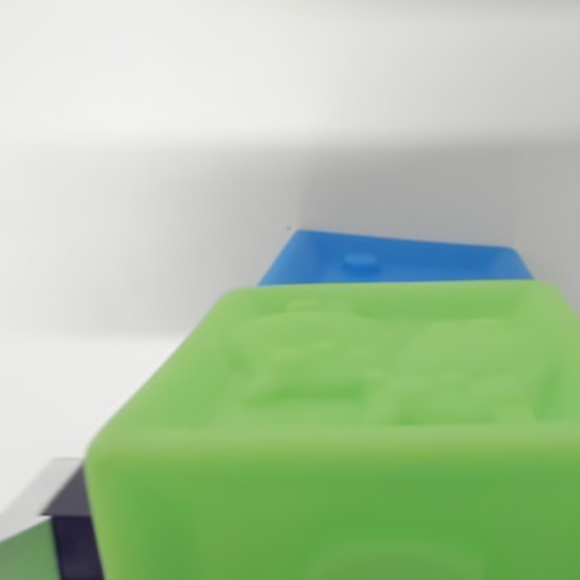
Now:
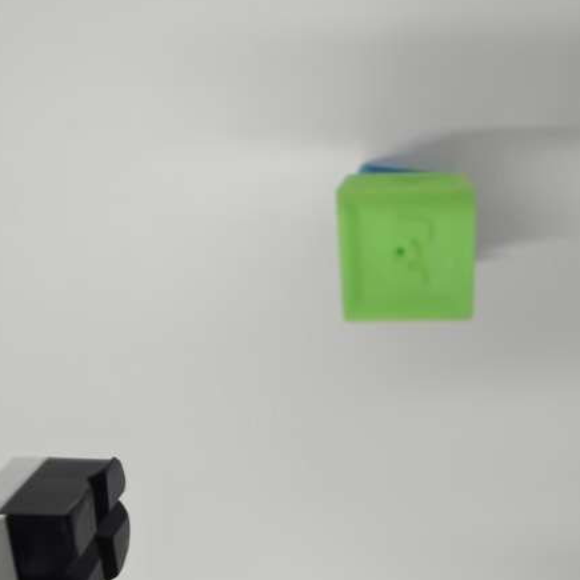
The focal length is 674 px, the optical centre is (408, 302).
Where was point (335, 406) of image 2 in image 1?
out of view
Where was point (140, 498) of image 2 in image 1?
out of view
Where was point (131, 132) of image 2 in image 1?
out of view
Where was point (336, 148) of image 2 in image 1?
[236, 197]
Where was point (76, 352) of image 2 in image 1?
out of view
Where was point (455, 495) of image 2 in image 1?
out of view
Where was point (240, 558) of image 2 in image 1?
out of view
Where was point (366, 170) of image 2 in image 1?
[302, 246]
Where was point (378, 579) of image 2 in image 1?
out of view
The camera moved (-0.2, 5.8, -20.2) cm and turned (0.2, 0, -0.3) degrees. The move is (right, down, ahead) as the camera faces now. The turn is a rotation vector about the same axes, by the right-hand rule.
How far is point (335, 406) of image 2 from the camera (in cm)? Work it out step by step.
Match in image 1: out of view, so can't triangulate
Estimated depth ≈ 40.3 cm
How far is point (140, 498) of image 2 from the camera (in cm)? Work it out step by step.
Match in image 1: out of view, so can't triangulate
Estimated depth ≈ 42.2 cm
